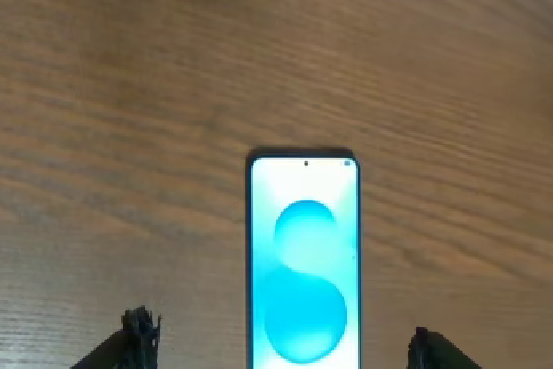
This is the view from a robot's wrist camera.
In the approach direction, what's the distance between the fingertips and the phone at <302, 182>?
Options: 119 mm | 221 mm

221 mm

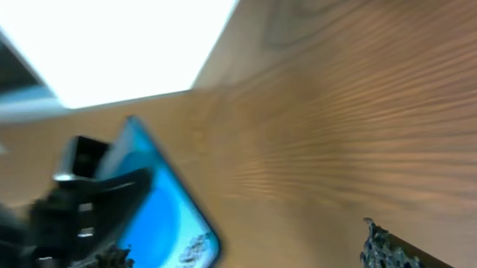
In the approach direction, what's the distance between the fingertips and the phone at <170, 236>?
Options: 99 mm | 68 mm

68 mm

